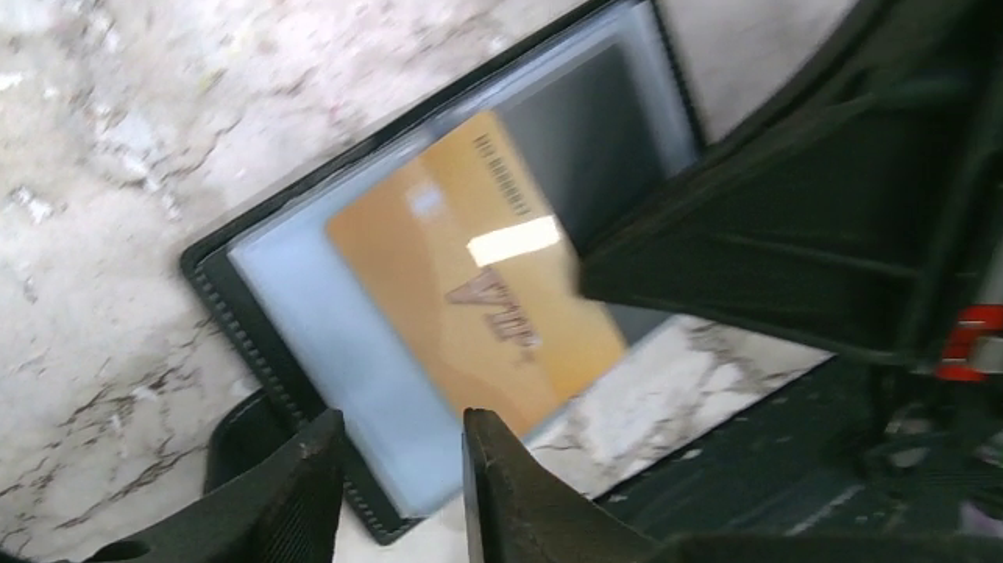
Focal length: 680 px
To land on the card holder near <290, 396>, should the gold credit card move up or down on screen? Down.
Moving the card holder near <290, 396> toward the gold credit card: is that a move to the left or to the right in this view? Right.
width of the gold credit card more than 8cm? No.
